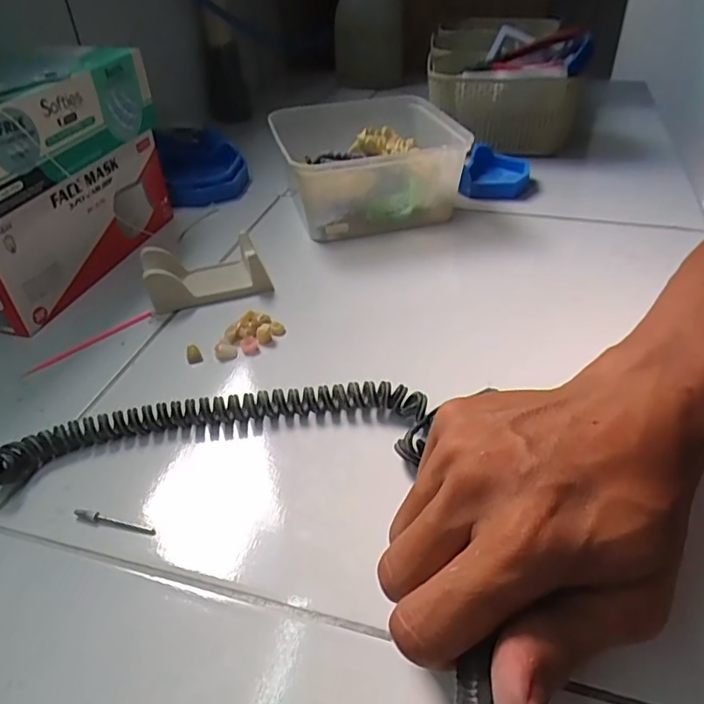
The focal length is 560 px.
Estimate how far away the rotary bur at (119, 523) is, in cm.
27.8
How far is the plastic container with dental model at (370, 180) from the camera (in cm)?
52.7
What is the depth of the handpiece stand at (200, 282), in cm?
43.1
